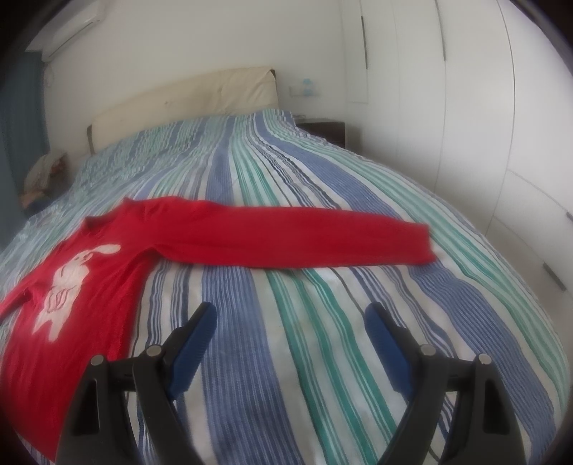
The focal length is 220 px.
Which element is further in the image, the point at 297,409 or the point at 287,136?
the point at 287,136

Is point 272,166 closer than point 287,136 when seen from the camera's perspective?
Yes

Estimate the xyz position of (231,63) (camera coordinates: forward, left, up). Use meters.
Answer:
(1.227, 0.479, 1.427)

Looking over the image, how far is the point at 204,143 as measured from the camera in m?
1.016

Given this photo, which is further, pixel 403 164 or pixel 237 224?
pixel 403 164

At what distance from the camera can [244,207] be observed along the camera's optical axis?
327mm

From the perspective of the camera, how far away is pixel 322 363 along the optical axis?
142 mm

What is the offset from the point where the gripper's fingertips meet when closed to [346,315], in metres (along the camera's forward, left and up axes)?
(0.043, -0.044, -0.023)

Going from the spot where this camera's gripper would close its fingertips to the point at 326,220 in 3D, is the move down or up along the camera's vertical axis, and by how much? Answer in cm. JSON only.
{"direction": "up", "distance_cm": 6.7}

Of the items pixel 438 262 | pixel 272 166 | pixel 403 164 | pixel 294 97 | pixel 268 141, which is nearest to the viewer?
pixel 438 262

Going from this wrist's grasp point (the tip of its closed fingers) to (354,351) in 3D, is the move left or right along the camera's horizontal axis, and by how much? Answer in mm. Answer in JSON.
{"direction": "right", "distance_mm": 46}

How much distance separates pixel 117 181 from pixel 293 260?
3.205ft

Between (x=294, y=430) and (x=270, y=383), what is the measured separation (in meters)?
0.038

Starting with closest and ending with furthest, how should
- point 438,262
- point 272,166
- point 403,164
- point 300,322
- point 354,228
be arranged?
point 300,322 < point 438,262 < point 354,228 < point 272,166 < point 403,164

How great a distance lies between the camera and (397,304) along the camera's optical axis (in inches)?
6.86

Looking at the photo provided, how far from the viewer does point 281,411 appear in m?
0.114

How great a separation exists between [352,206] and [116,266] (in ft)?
1.128

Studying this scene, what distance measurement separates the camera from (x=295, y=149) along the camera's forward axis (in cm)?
58.1

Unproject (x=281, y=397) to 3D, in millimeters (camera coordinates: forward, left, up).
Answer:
(121, 8, -103)

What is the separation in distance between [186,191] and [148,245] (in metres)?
0.191

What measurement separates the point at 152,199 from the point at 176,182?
108 millimetres

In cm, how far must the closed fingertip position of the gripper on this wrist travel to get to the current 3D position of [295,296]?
6.7

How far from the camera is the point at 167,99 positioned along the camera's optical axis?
3.834ft

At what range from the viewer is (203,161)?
2.054 feet

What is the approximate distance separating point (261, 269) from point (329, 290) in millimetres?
75

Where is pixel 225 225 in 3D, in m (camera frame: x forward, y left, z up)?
(0.287, 0.092, 0.026)

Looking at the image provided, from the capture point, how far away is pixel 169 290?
20.8 centimetres
